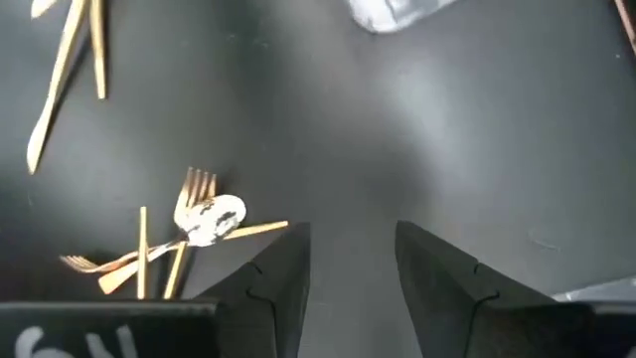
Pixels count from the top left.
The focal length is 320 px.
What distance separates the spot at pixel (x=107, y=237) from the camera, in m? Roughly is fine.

approx. 0.30 m

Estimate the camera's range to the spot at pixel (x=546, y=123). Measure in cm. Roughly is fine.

approx. 21 cm

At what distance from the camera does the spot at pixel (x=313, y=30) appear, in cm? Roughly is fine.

approx. 24 cm

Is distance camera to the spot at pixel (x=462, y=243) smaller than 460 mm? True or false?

true

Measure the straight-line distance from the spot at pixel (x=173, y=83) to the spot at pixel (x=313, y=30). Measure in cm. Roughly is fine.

approx. 13 cm

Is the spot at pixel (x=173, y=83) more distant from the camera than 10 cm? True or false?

true

